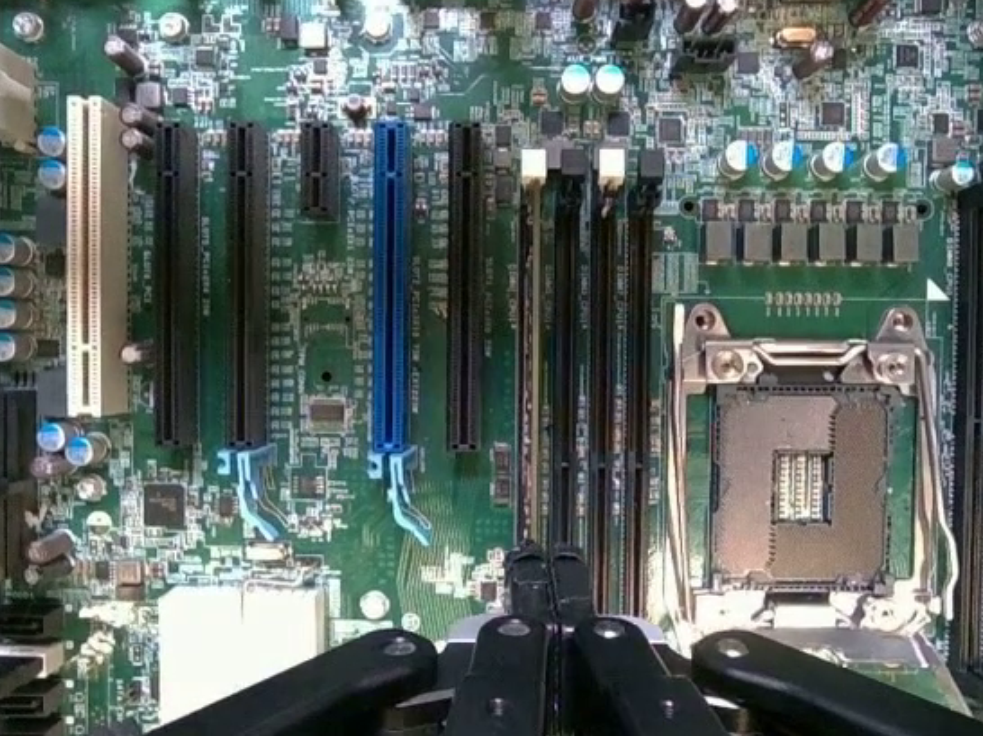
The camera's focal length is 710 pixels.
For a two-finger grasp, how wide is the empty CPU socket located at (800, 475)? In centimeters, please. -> 4.7 cm
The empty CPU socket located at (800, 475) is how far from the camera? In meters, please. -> 0.199 m
